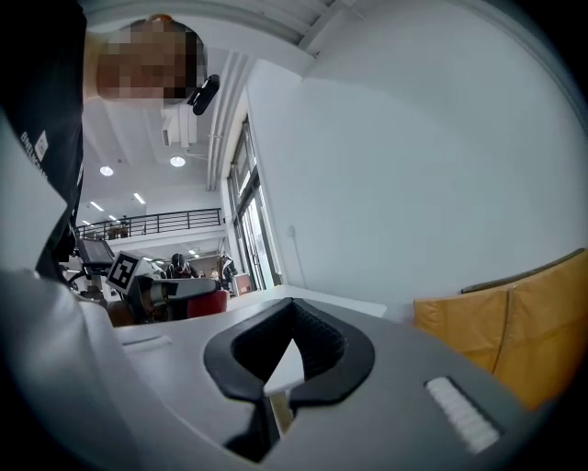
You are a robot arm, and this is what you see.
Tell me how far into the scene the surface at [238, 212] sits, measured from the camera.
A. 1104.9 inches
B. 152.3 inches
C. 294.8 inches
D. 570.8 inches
B.
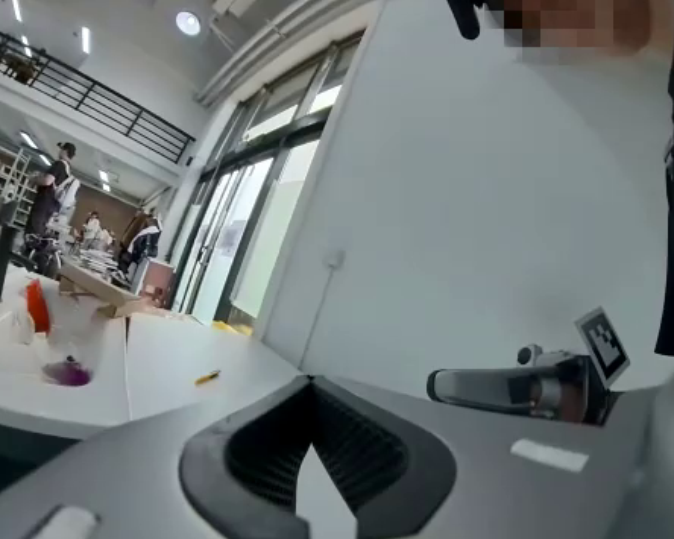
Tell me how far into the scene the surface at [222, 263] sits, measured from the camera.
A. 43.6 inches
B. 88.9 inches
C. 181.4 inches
B.
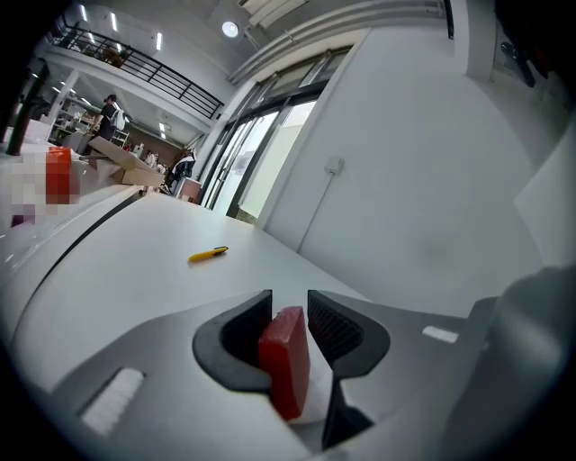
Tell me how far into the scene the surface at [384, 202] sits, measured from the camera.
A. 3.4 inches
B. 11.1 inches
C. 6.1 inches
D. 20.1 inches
D.
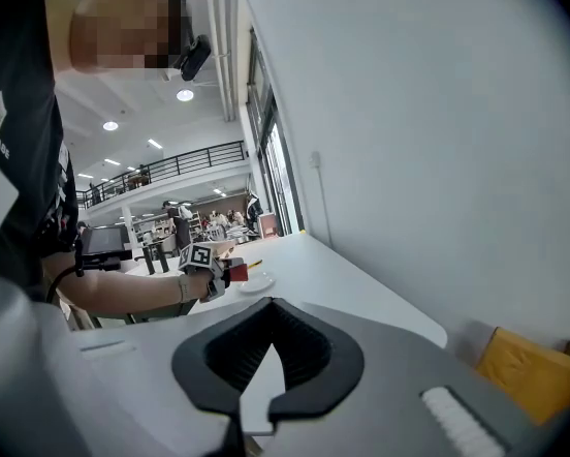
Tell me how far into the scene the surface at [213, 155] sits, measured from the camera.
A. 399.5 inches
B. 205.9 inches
B.
